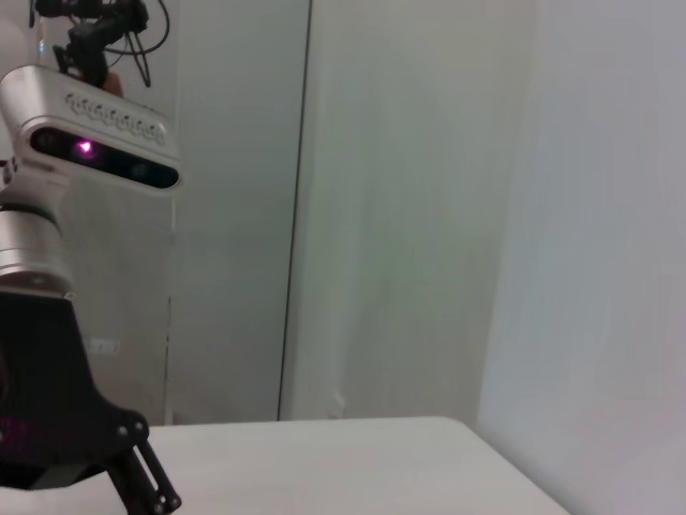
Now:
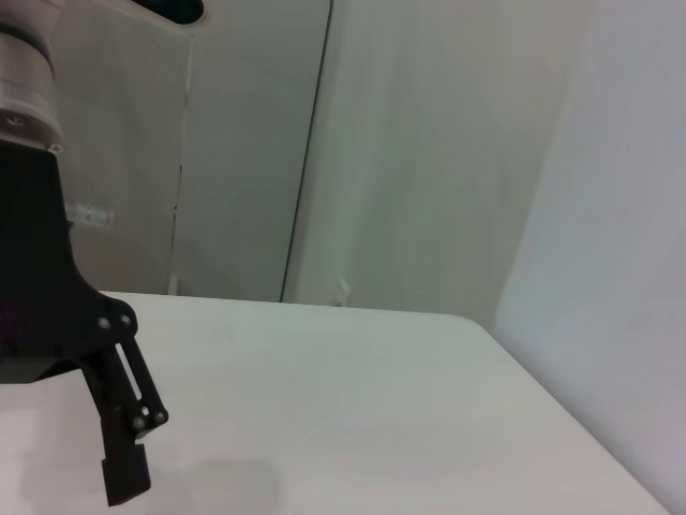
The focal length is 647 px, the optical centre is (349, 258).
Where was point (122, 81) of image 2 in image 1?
[112, 226]
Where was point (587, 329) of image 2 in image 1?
[556, 414]
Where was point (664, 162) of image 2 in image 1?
[594, 257]
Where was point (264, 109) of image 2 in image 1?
[247, 238]
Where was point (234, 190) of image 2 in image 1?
[223, 316]
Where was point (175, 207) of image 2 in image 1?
[167, 339]
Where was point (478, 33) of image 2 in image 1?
[431, 156]
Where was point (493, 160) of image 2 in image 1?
[459, 265]
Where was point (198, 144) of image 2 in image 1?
[187, 277]
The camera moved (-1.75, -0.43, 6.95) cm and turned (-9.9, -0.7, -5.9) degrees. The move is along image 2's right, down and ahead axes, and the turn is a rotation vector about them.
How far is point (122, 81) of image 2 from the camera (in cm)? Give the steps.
Same point in image 1: (112, 226)
Lens distortion: small
With the camera's turn undone = (112, 226) rotated by (9.9, 0.7, 5.9) degrees = (125, 88)
Shift in y = 88 - 81 = 7 px, too small to triangulate
Estimated depth: about 160.1 cm
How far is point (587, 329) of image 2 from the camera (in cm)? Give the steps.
Same point in image 1: (556, 414)
Lens distortion: small
With the camera's turn undone = (556, 414) rotated by (9.9, 0.7, 5.9) degrees = (548, 320)
Shift in x = 548 - 587 = -39 px
Pixels from centre = 548 - 349 = 199 px
Depth = (focal length * move right - pixels from centre * move ahead) / shift = (647 * (-1.75) - 199 * 6.95) / (-39) = (-1132.25 - 1383.05) / (-39) = -2515.3 / (-39) = 64.5 cm
